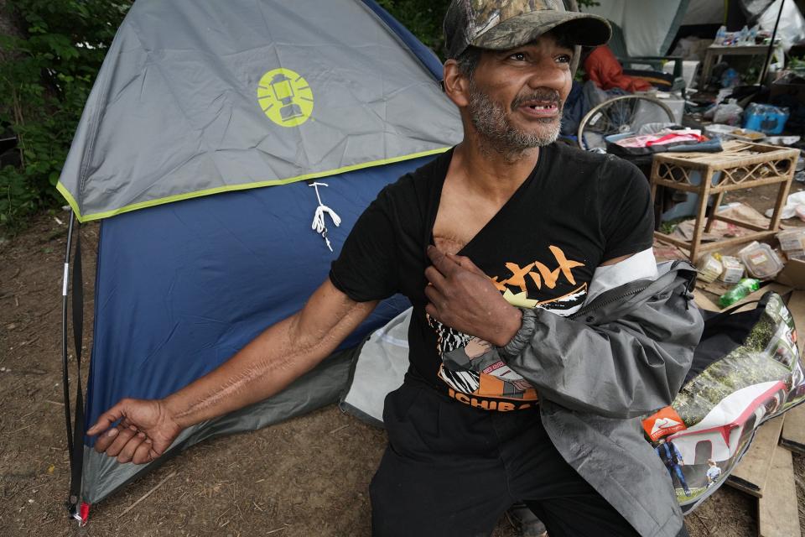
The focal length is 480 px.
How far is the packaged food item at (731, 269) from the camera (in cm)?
293.9
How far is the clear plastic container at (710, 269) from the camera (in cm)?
298.0
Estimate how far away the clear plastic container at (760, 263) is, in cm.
295.1
